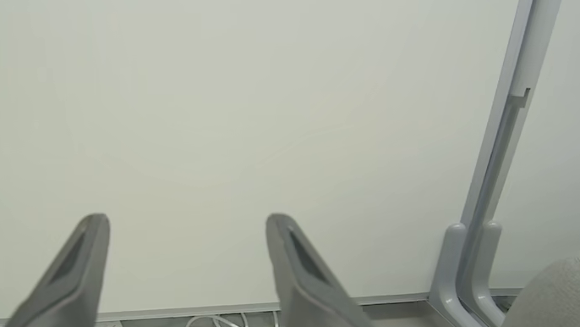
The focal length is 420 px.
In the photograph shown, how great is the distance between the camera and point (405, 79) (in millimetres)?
749

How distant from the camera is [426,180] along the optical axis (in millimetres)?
829

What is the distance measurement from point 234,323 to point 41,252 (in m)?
0.428

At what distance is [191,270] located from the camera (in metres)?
0.746

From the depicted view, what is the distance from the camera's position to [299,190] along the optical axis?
758 millimetres

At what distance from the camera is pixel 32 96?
0.571m

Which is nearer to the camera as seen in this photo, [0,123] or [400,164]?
[0,123]

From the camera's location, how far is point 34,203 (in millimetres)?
619

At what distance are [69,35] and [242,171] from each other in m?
0.347

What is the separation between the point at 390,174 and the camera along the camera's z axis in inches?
31.59

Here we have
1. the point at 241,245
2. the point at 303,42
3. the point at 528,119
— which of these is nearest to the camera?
the point at 303,42

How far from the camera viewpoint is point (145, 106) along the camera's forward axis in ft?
2.064

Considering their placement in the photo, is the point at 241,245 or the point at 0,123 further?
the point at 241,245

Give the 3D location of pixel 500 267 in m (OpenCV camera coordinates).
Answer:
(0.444, 0.224, 0.962)

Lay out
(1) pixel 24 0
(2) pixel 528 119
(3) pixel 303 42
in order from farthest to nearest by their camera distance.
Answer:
1. (2) pixel 528 119
2. (3) pixel 303 42
3. (1) pixel 24 0

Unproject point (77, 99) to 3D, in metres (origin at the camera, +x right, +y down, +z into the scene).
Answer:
(-0.325, -0.102, 0.593)

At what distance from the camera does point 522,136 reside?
33.82 inches

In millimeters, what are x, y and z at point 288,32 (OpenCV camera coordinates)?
(-4, -201, 664)

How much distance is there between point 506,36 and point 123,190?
27.13 inches

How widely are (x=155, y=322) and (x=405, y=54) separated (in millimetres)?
705

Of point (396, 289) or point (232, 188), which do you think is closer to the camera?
point (232, 188)

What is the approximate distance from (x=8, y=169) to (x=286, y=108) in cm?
46.7

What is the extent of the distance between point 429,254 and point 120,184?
2.060 feet
